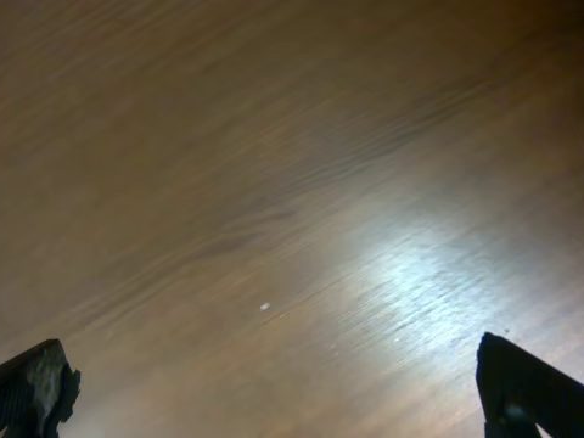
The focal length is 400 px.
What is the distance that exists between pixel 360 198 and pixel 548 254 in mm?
203

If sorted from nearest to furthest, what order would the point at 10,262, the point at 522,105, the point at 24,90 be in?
the point at 24,90 < the point at 10,262 < the point at 522,105

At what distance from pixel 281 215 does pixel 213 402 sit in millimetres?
185

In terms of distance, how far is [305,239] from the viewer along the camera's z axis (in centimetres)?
34.1

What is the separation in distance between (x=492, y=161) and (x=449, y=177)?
42 millimetres

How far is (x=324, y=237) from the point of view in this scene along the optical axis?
345 mm

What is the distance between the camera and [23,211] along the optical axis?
28.4 cm

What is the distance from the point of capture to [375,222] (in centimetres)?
35.2

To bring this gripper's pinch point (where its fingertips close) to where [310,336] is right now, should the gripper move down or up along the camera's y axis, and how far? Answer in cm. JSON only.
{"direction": "down", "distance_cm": 7.3}

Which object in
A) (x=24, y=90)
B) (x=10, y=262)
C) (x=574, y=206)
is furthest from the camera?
(x=574, y=206)

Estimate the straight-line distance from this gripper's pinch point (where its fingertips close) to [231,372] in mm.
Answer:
285

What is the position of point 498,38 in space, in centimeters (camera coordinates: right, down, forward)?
(17.0, -15.0, 34.0)

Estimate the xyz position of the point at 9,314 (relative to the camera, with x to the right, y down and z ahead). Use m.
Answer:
(-0.229, 0.078, 0.299)

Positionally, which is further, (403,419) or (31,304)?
(403,419)

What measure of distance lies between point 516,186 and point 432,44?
152 mm

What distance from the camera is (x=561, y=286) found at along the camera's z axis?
0.414 meters

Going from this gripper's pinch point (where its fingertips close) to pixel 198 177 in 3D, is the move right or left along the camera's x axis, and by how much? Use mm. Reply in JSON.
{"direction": "left", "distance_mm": 65}

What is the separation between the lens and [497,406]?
89mm

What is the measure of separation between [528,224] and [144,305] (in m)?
0.358

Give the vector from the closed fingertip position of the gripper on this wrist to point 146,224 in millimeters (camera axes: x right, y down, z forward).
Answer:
(-108, -30, 213)

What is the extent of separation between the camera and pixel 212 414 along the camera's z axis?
0.360m

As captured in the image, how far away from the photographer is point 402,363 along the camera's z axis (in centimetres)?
39.4

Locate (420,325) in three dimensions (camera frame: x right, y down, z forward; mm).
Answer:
(122, 102, 388)

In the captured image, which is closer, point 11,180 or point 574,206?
point 11,180

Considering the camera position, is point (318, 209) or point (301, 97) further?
point (318, 209)

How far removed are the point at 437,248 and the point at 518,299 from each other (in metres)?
0.109

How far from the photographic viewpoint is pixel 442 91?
33.9 centimetres
